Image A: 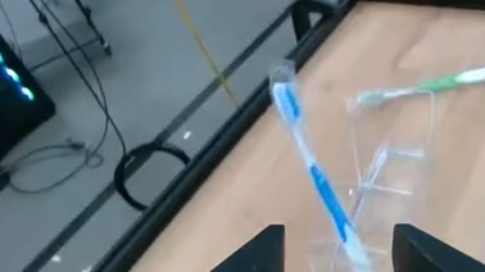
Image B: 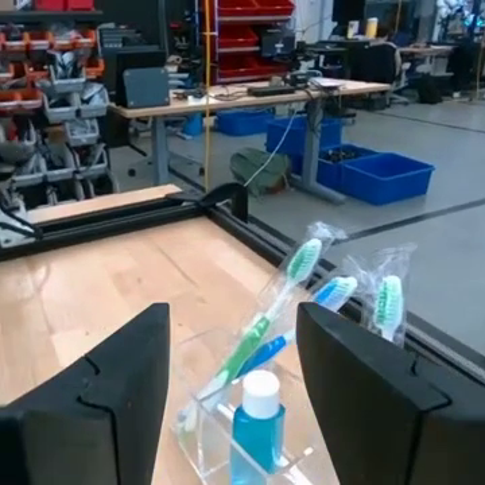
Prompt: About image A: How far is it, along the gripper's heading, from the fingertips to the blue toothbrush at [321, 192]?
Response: About 17.9cm, forward only.

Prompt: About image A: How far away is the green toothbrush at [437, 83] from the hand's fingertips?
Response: approx 41.6cm

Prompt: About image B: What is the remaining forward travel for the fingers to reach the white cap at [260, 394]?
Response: About 12.2cm.

